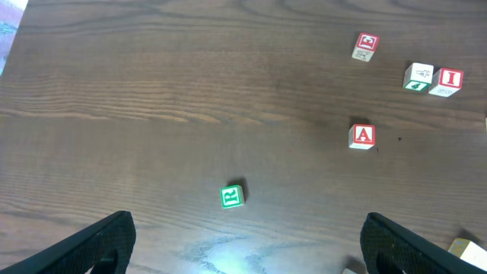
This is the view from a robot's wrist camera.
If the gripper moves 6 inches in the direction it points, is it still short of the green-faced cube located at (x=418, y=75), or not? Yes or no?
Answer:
Yes
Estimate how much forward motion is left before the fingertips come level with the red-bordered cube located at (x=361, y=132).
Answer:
About 10.2 inches
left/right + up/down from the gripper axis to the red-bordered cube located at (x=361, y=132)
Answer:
Right 6.7 inches, down 3.2 inches
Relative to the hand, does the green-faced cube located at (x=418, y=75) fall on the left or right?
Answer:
Right
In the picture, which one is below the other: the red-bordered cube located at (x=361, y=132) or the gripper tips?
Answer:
The gripper tips
